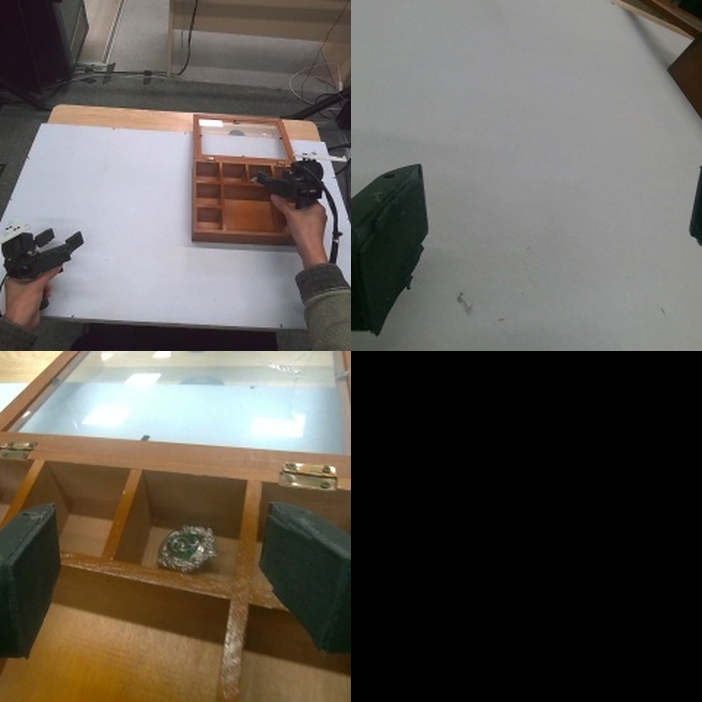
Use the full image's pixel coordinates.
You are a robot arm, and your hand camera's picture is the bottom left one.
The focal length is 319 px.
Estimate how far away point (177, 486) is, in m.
0.180
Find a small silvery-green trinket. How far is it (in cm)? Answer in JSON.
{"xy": [186, 547], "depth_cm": 18.8}
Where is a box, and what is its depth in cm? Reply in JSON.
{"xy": [122, 639], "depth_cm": 18.1}
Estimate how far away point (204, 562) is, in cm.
18.1
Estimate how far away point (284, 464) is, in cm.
16.4
